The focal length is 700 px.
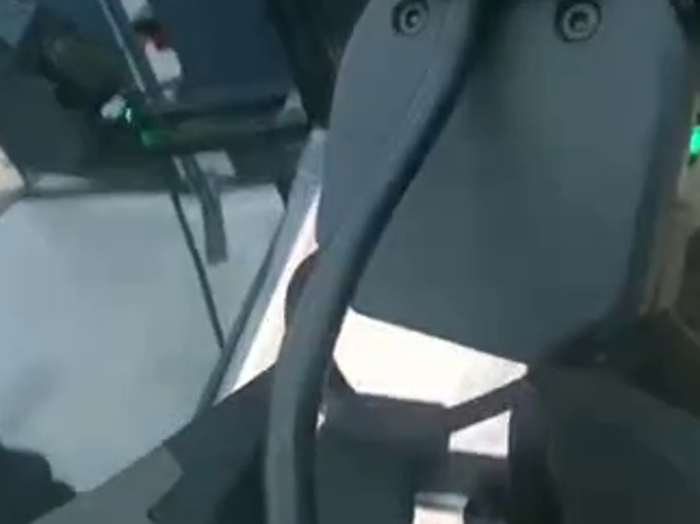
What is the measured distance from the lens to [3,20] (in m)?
0.613

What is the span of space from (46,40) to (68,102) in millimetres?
63

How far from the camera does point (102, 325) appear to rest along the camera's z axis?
1.810m

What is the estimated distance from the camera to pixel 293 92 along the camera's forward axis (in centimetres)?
62.7

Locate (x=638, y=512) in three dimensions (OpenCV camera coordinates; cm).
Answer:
(3.2, 2.7, 7.7)

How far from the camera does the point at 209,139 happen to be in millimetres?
672

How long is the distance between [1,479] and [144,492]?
0.775m

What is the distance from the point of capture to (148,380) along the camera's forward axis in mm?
1605

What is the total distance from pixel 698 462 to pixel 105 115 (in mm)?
709

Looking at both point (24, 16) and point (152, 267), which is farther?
point (152, 267)

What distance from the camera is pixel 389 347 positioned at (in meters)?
0.431

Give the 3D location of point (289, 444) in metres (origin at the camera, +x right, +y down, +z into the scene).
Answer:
(-0.007, 0.021, 0.080)

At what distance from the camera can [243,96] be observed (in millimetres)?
653

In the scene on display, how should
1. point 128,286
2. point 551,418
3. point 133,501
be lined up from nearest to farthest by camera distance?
point 133,501, point 551,418, point 128,286

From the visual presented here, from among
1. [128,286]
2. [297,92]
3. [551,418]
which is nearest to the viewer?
[551,418]

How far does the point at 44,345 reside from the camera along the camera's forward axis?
5.979 feet

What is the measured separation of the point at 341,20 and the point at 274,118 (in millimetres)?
109

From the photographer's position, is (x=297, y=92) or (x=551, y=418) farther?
(x=297, y=92)

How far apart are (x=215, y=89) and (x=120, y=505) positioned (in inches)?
25.67

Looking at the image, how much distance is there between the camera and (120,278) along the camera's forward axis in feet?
6.390

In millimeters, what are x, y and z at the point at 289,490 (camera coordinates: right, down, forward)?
(-7, 25, 78)

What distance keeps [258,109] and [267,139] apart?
3.0 cm
